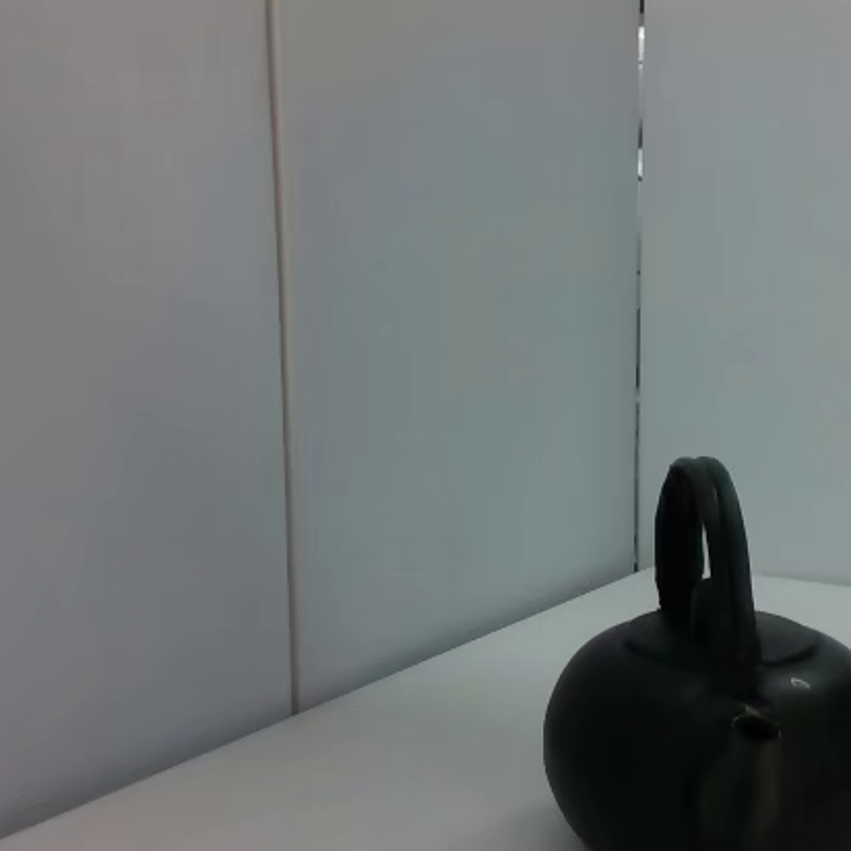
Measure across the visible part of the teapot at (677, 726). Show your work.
Actual size ≈ 11.8 cm
Endpoints: (561, 810), (812, 629)
Size in the image = √((812 − 561)² + (810 − 629)²) = 309 px
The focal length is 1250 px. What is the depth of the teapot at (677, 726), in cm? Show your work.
Distance = focal length × actual size ÷ size in the image = 1250 × 11.8 ÷ 309 = 47.7 cm
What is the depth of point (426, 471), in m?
0.762
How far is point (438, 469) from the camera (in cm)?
77.2
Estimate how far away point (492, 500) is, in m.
0.825
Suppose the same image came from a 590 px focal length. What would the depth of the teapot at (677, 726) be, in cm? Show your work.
Distance = focal length × actual size ÷ size in the image = 590 × 11.8 ÷ 309 = 22.5 cm
